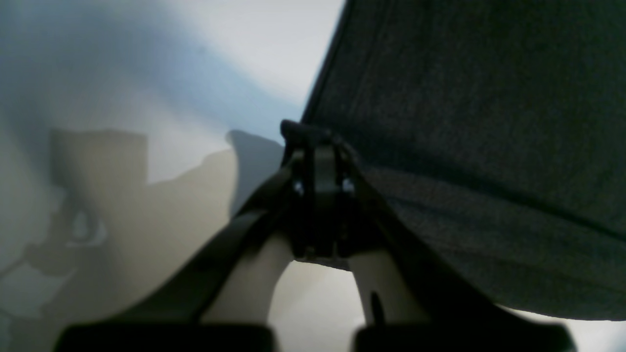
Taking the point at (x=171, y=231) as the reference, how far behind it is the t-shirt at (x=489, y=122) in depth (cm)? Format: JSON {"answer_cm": 3.1}
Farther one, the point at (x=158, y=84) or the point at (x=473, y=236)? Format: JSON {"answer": "point at (x=473, y=236)"}
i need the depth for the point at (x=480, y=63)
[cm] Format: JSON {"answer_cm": 19.2}
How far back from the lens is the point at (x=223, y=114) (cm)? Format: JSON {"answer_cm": 16.1}
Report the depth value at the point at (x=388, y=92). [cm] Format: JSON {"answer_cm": 18.1}
